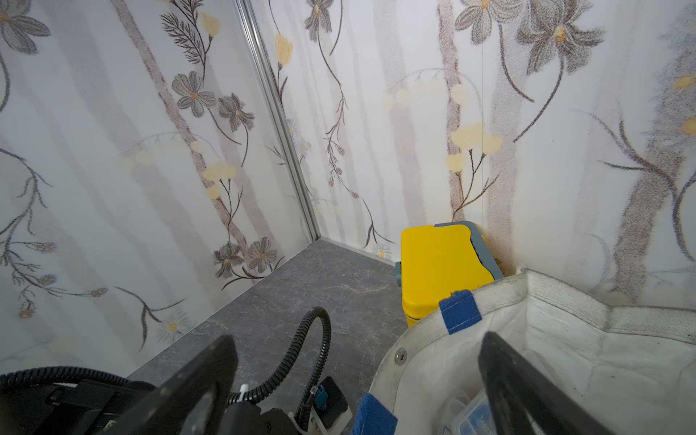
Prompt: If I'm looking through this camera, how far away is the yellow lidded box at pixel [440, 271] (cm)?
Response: about 41.7 cm

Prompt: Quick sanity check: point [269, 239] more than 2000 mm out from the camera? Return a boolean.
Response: false

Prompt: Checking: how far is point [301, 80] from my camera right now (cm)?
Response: about 69.0 cm

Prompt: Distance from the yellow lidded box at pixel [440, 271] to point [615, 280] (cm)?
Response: about 28.5 cm

